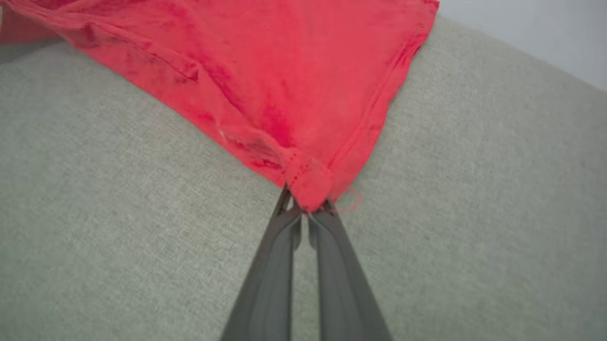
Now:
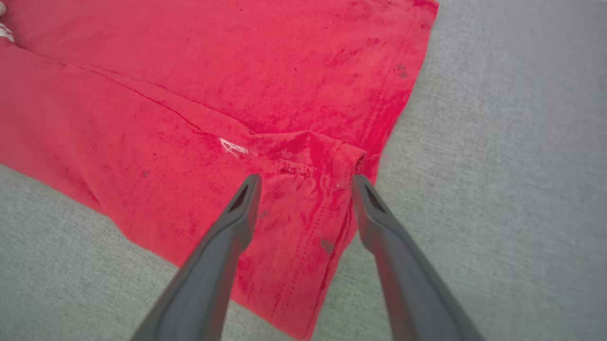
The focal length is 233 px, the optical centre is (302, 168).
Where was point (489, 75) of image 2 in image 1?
[485, 142]
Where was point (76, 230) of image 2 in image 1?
[87, 237]
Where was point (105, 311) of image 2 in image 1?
[102, 322]
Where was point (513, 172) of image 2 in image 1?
[500, 234]
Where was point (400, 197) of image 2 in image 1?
[398, 245]
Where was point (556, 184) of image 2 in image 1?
[538, 249]
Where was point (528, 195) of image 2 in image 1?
[511, 257]
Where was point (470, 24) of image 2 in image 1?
[472, 95]
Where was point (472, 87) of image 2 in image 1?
[469, 152]
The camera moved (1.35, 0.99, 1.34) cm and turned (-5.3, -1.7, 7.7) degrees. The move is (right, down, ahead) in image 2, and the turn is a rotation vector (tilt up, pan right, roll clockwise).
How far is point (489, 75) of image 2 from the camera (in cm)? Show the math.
Match in image 1: (485, 142)
Lens distortion: too large to triangulate
Depth by eye ≈ 16.3 cm
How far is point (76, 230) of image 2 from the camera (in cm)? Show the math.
Match in image 1: (87, 237)
Lens distortion: too large to triangulate
Depth by eye ≈ 14.0 cm
